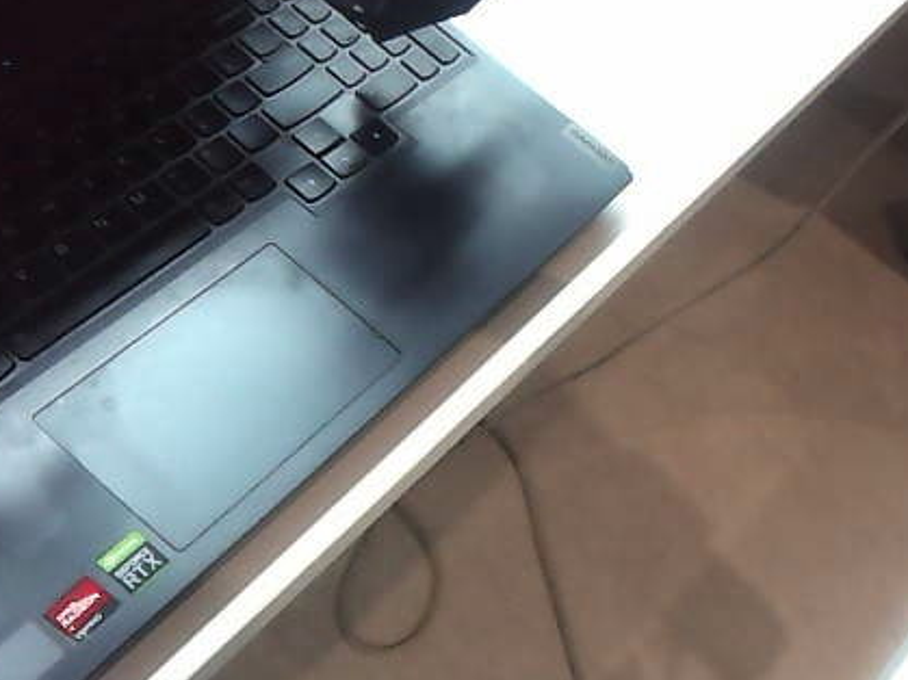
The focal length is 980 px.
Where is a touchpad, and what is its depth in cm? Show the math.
Pixel: (217, 390)
Edges: (106, 486), (329, 293)
Size in pixels = sqrt((329 - 106)^2 + (486 - 293)^2) = 295 px
Real size: about 11.9 cm
Distance from the camera = focal length * real size / size in pixels = 980 * 11.9 / 295 = 39.5 cm
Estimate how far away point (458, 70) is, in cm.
48.3
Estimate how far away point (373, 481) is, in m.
0.399
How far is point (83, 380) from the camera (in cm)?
37.4
